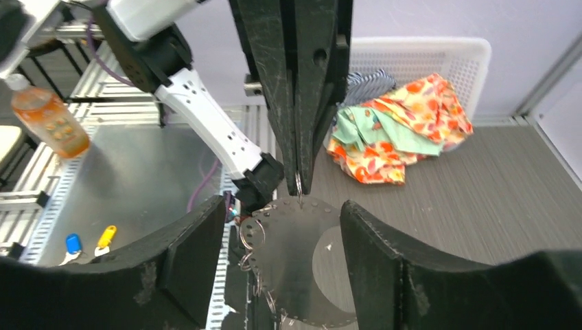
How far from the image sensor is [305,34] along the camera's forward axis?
15.8cm

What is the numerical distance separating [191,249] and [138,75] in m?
0.417

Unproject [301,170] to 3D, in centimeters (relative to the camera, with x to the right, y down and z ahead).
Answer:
(0.9, 0.1, 17.7)

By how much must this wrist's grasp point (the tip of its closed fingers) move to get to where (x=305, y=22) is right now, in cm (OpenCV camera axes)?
(1.2, -9.5, 0.6)

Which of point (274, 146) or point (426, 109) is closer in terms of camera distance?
point (426, 109)

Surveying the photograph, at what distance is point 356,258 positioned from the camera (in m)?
0.116

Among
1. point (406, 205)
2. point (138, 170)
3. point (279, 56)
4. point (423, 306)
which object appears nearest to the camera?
point (423, 306)

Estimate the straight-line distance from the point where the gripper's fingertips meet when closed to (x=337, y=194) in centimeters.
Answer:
53.0

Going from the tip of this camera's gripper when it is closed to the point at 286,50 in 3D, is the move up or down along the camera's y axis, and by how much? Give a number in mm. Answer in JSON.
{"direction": "up", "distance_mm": 85}

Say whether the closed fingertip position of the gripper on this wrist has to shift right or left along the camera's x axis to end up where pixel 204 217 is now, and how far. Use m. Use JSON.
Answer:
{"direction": "left", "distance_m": 0.029}

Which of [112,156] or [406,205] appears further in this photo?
[112,156]

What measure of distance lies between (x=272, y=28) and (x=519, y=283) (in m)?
0.154

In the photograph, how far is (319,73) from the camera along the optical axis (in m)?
0.167

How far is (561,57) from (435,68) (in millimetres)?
332

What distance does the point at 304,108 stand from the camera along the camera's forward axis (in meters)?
0.171

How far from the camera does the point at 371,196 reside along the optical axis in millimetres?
663

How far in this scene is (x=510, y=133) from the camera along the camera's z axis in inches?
30.93

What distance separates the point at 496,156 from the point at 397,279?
831 millimetres

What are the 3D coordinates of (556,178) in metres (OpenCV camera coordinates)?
(0.641, 0.023, 0.700)

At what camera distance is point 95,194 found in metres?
0.656

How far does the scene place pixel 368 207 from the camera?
0.648 metres

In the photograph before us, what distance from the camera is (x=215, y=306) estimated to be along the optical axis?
0.523 m

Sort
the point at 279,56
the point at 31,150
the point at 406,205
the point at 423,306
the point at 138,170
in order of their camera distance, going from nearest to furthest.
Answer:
the point at 423,306 → the point at 279,56 → the point at 406,205 → the point at 138,170 → the point at 31,150

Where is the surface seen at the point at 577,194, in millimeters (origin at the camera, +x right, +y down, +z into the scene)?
(666, 59, 675)

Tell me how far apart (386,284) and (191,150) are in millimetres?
710

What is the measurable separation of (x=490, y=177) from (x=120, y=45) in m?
0.793

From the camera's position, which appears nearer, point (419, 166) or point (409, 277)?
point (409, 277)
